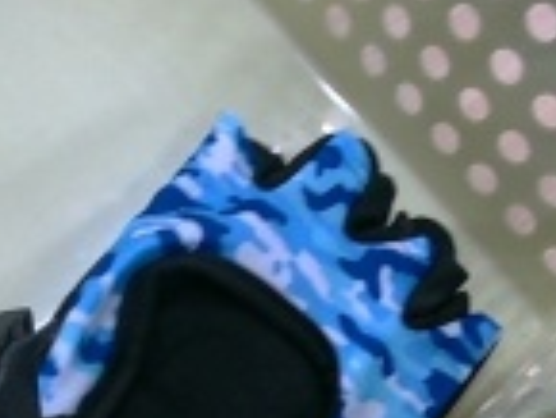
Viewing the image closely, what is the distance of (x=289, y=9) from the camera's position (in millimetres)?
254

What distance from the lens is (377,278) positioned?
0.673ft

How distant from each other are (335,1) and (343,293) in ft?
0.285

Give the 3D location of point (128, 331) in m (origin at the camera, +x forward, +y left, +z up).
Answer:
(0.171, 0.031, -0.026)

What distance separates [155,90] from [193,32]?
2.5 centimetres

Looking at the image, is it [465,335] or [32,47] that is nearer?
[465,335]

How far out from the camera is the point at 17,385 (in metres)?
0.087

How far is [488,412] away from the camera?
194 millimetres

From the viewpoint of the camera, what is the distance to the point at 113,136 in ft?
0.759

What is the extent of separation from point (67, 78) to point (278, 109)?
6.1cm

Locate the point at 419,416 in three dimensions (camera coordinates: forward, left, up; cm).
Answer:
(19.3, -3.3, -4.9)

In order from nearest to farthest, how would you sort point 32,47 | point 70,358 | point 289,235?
point 70,358, point 289,235, point 32,47

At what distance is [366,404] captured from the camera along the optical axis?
188mm

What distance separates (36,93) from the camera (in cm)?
23.1

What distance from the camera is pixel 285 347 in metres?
0.186

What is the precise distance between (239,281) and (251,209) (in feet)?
0.073

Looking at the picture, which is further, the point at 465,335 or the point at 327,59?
the point at 327,59
